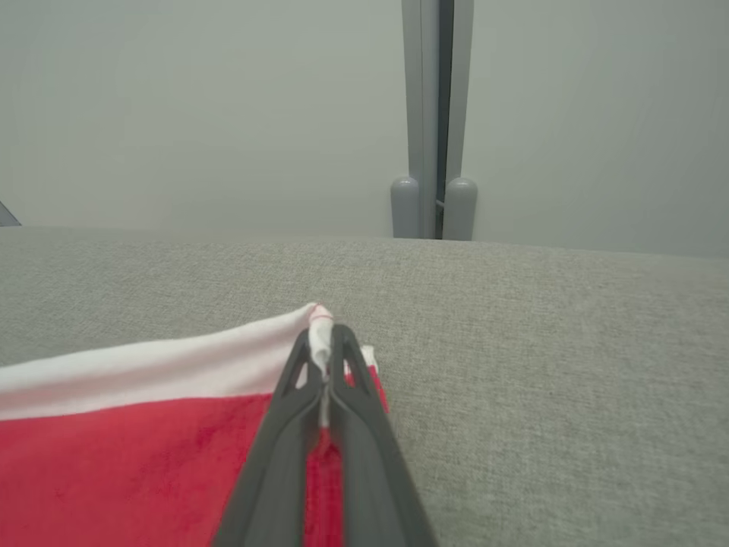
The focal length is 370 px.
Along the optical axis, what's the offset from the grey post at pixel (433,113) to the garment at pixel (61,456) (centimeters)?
Around -33.7cm

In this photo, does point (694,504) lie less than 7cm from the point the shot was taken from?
Nope

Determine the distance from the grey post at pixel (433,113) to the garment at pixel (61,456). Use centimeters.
Around 47.4cm

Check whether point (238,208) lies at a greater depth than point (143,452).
Yep

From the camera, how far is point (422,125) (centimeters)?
Around 48.2cm

